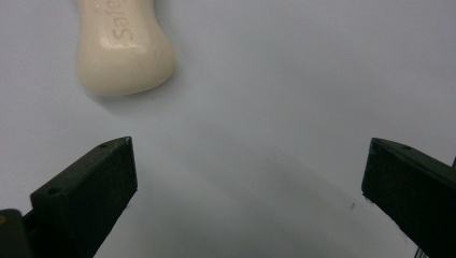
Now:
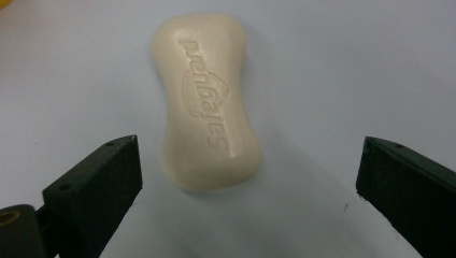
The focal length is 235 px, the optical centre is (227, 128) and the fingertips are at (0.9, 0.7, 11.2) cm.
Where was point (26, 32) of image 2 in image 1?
out of view
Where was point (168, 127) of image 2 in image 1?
[79, 34]
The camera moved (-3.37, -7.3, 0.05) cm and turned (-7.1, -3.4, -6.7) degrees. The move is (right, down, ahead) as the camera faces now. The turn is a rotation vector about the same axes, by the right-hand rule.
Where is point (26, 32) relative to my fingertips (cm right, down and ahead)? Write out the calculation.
Match in image 1: out of view, so can't triangulate
Depth by eye: about 14.3 cm
Right of the camera: about -12.4 cm
Down from the camera: about -5.9 cm
Offset = (right, down, depth) - fingertips = (-12.4, -5.9, 14.3) - (0.9, 0.7, 11.2) = (-13.3, -6.6, 3.1) cm
If I closed now, would that point be between the fingertips? no
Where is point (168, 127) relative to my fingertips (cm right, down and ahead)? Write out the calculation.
Match in image 1: (79, 34)
Lens distortion: small
Without the rotation = (79, 34) rotated by (7.1, 3.4, 6.7) degrees = (103, -14)
Shift in y = -14 - 127 = -141 px
Pixels from centre = -14 - 128 = -142 px
Depth = (focal length * move down - pixels from centre * move ahead) / shift = (235 * (-7.3) - (-142) * 0.05) / (-141) = (-1715.5 - (-7.1)) / (-141) = -1708.4 / (-141) = 12.1 cm
Right of the camera = (x - centre x) * depth / focal length = (168 - 227) * 12.1 / 235 = -3.0 cm
Down from the camera = (y - centre y) * depth / focal length = (127 - 128) * 12.1 / 235 = -0.1 cm
Offset = (right, down, depth) - fingertips = (-3.0, -0.1, 12.1) - (0.9, 0.7, 11.2) = (-3.9, -0.8, 0.9) cm
If I closed now, would that point be between the fingertips? maybe
